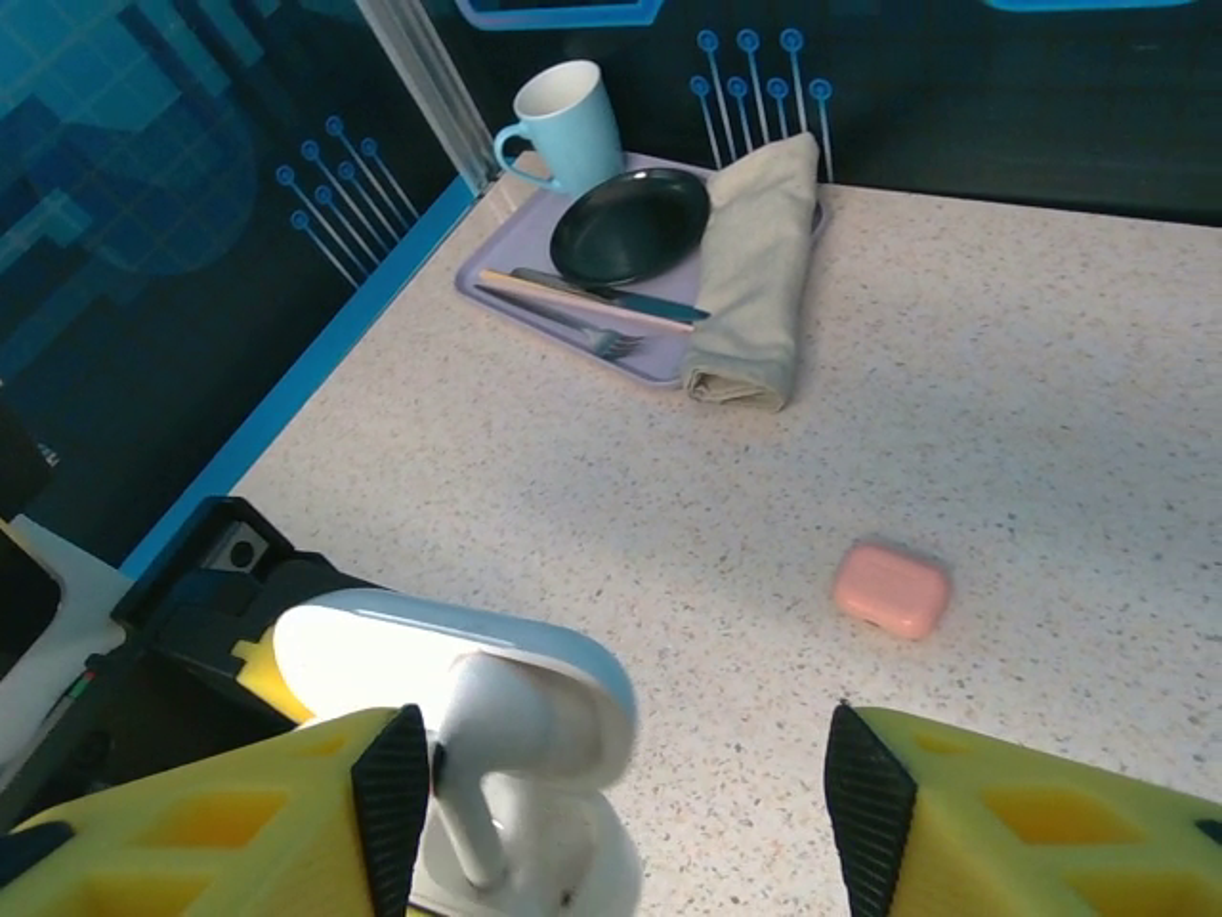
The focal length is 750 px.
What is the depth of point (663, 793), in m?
0.415
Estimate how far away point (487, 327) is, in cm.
69.2
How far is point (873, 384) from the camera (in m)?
0.514
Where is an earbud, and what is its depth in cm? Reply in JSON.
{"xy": [510, 721], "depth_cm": 9.9}
